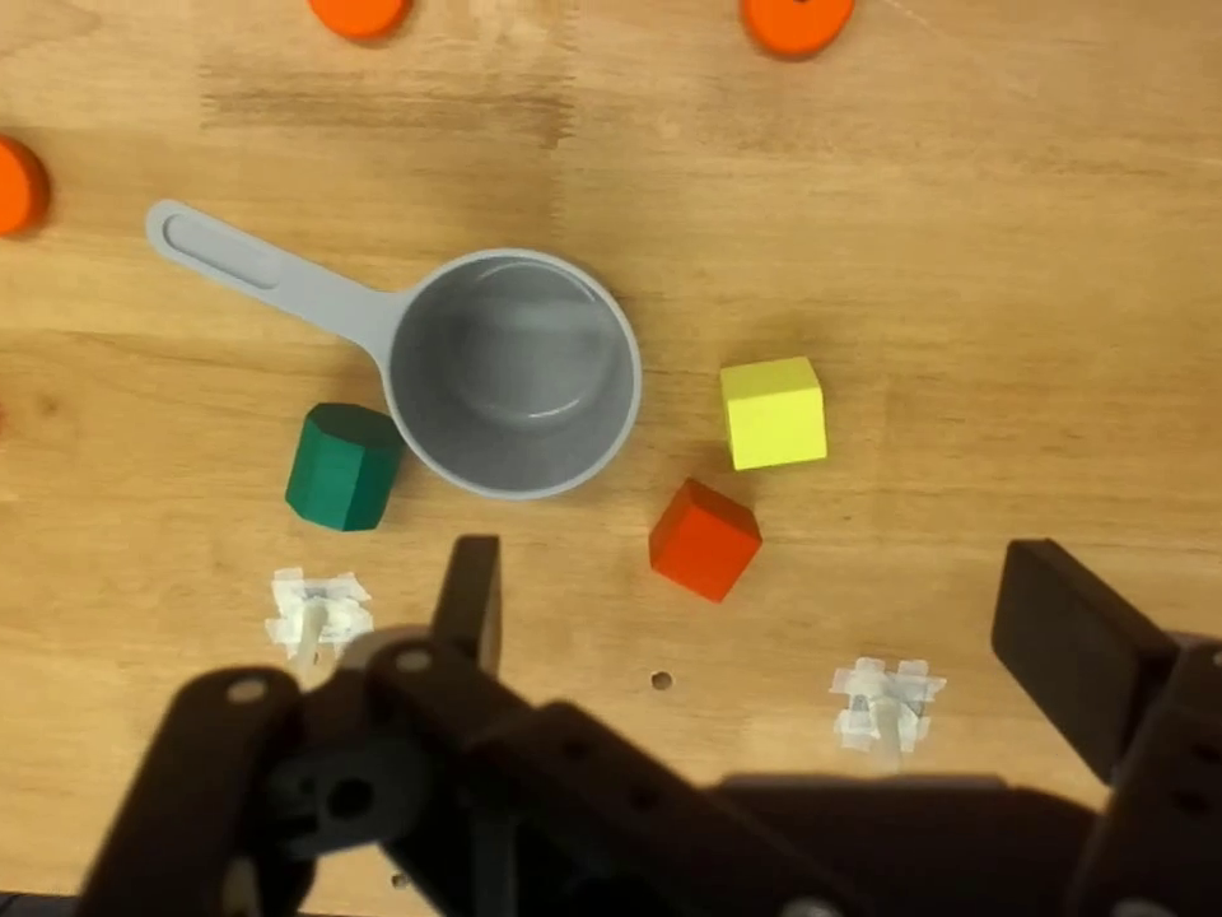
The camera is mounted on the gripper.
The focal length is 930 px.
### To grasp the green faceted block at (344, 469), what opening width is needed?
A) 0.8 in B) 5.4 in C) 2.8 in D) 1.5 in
D

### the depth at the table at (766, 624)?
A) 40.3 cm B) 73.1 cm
A

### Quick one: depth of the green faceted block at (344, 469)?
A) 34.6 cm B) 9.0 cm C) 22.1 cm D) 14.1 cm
A

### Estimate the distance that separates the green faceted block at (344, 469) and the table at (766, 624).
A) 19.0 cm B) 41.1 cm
A

